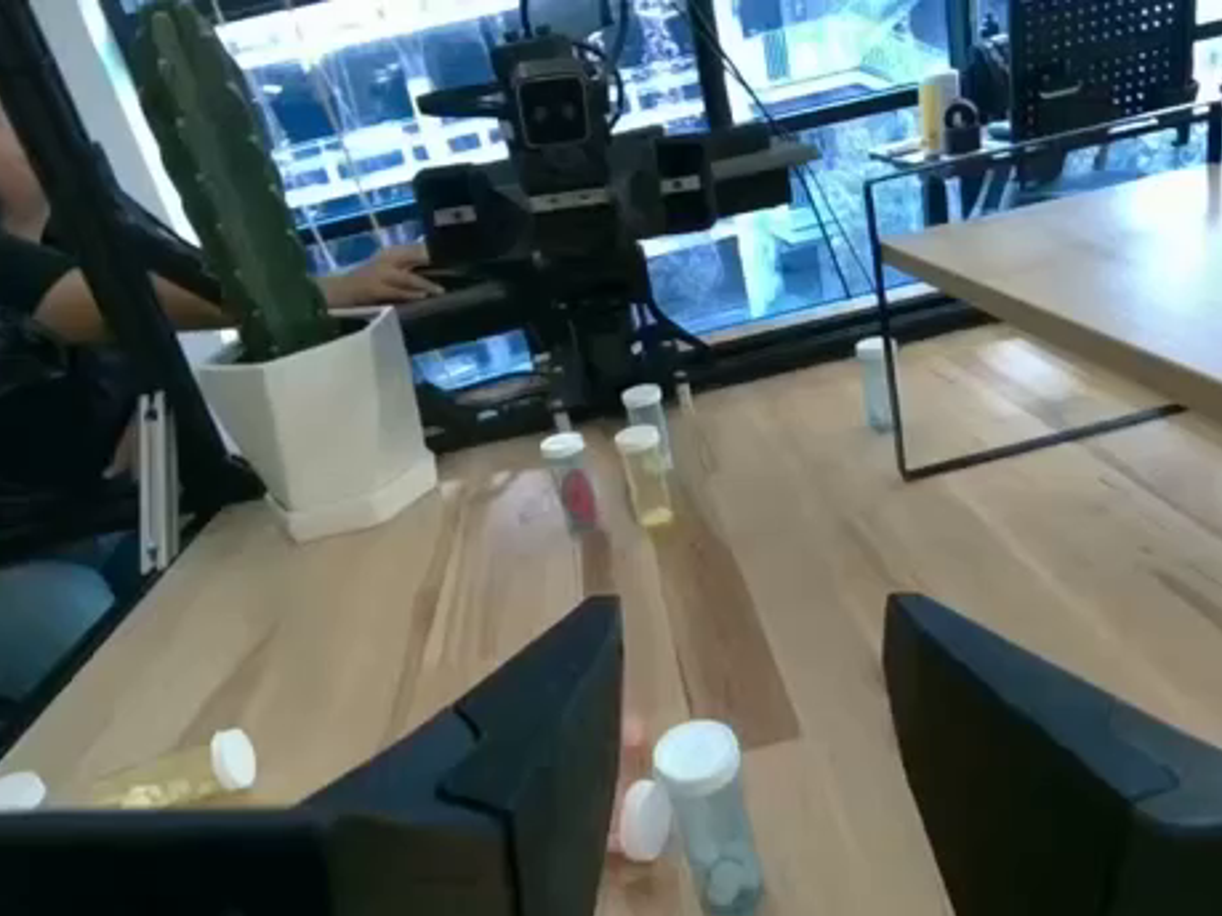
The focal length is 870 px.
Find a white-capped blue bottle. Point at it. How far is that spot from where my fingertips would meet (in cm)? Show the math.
Where the fingertips would meet: pixel (767, 627), depth ~ 10.9 cm
White-capped blue bottle: pixel (696, 757), depth ~ 26.1 cm
Forward = object depth - fingertip depth = 26.1 - 10.9 = 15.2 cm
Right of the fingertips ~ -0.7 cm
Down from the fingertips ~ 6.5 cm
Straight-line distance = sqrt(forward**2 + right**2 + down**2) = sqrt(15.2**2 + (-0.7)**2 + 6.5**2) = 16.5 cm
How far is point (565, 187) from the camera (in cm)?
55.3
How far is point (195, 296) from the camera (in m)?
0.689
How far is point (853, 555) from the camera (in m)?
0.467
